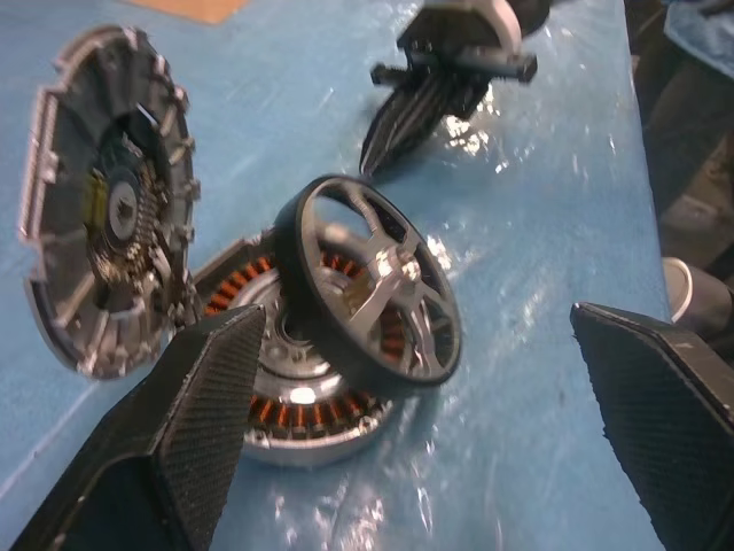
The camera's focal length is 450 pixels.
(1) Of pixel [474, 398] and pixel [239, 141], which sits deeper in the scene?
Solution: pixel [239, 141]
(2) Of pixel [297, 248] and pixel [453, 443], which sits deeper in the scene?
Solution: pixel [453, 443]
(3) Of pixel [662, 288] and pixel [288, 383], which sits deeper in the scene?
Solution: pixel [662, 288]
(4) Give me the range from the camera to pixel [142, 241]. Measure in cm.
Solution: 12.1
